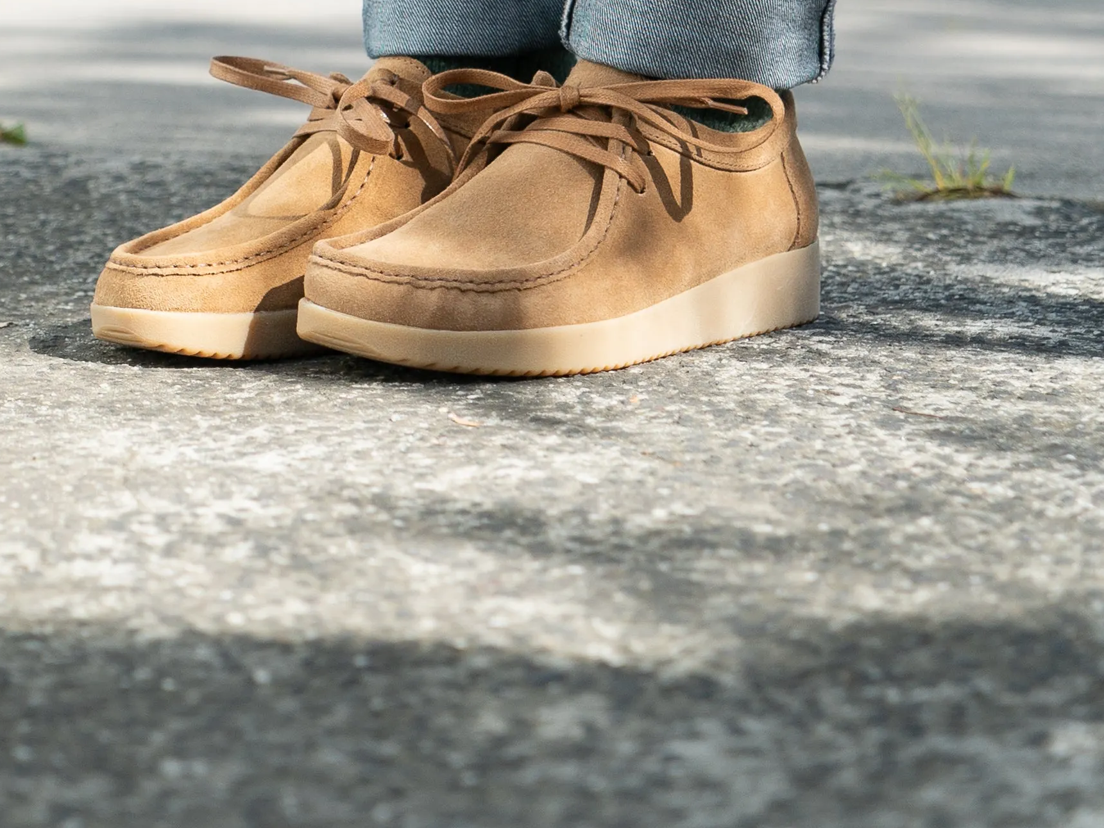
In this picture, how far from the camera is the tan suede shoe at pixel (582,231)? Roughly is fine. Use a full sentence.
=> The scene depth at the tan suede shoe at pixel (582,231) is 215 centimetres.
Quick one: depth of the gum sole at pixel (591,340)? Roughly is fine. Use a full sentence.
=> From where the picture was taken, the gum sole at pixel (591,340) is about 212 centimetres away.
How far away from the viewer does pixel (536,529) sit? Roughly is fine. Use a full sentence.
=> From the viewpoint of this photo, pixel (536,529) is 188 centimetres away.
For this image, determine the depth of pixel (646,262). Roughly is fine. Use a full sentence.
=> The estimated depth of pixel (646,262) from the camera is 214 centimetres.
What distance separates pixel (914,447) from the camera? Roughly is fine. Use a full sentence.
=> The depth of pixel (914,447) is 198 centimetres.
